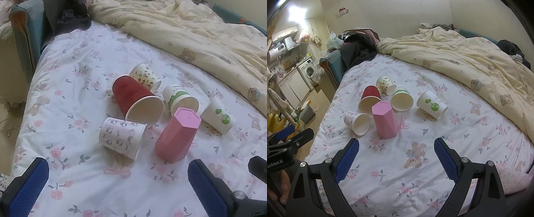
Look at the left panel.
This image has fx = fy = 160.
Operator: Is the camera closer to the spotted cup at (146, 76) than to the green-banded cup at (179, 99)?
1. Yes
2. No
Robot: 2
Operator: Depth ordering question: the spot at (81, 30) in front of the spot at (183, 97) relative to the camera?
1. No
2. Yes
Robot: 1
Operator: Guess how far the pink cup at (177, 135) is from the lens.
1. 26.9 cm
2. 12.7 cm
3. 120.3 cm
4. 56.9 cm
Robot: 1
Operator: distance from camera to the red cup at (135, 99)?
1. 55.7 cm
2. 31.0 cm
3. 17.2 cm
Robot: 2
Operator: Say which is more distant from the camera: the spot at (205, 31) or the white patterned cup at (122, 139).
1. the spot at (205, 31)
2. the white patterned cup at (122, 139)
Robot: 1
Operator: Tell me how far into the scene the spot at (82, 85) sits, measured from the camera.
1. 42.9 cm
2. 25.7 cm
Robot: 1
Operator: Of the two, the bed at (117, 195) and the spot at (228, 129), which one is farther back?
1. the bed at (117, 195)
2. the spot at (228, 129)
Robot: 2
